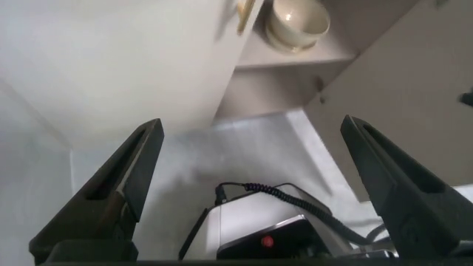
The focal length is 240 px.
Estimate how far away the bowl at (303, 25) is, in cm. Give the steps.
True size ≈ 16.1 cm
Edge pixels: (266, 25), (329, 25)
Size in the image = 329 - 266 = 63 px
Distance from the camera = focal length * true size / size in the image = 240 * 16.1 / 63 = 61.3 cm
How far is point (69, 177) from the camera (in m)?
0.705
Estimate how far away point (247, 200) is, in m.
0.604
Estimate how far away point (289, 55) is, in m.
0.602
